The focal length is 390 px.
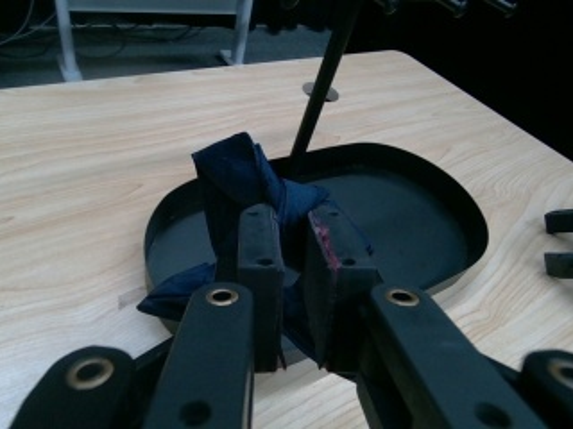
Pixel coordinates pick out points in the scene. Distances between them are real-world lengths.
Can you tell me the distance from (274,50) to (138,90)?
1719 millimetres

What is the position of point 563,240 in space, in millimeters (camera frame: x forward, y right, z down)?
(412, 274, 26)

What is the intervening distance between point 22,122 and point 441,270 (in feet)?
1.278

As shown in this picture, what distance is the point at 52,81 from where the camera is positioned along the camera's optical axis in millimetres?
1365

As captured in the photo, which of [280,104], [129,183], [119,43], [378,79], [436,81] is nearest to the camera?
[129,183]

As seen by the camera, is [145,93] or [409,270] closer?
[409,270]

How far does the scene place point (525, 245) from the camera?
1.280ft

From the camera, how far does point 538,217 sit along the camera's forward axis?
430mm

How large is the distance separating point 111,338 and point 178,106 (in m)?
0.263

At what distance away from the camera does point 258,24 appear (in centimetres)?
206.8

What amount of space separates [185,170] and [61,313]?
160 millimetres

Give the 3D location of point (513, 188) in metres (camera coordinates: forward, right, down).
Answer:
(0.456, 0.251, -0.029)

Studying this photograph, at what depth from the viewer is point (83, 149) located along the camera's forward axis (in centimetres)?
32.5

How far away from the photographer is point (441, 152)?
0.472 metres

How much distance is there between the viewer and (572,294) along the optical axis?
14.14 inches

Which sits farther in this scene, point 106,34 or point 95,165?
point 106,34

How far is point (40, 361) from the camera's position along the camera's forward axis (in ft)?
0.671

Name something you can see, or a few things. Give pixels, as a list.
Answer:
- dark blue cloth (242, 174)
